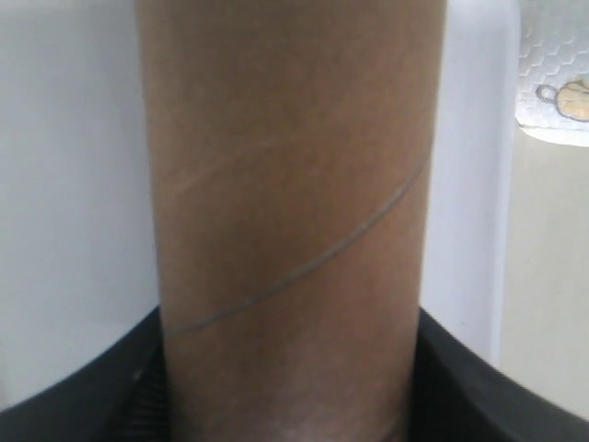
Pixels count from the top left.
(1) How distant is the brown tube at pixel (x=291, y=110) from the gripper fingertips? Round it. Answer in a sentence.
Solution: Measured at the fingertips, my distance to the brown tube at pixel (x=291, y=110) is 7 centimeters.
